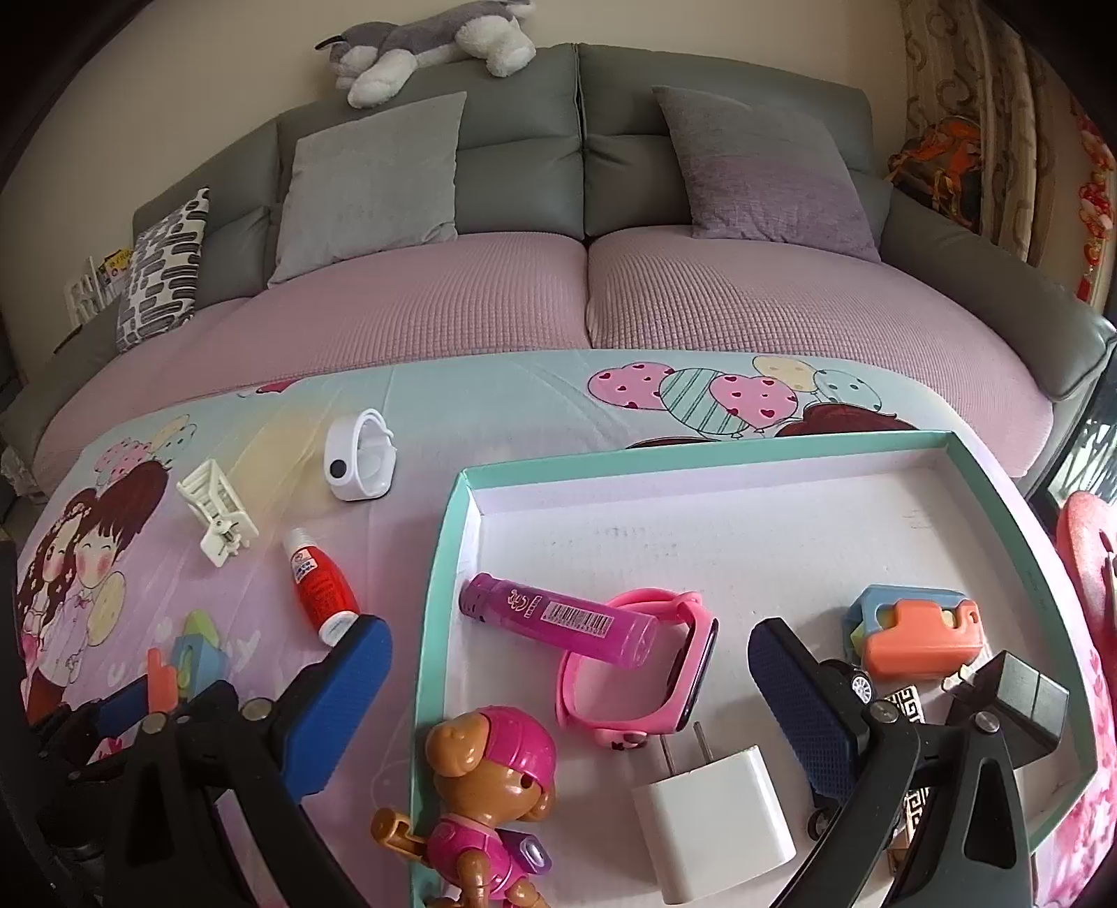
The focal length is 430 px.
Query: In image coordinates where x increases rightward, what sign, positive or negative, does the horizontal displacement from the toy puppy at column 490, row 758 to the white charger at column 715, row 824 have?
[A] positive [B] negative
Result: A
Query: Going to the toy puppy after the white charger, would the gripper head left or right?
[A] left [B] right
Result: A
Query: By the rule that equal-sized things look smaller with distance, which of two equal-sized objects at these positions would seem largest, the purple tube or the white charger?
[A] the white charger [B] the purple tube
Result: A
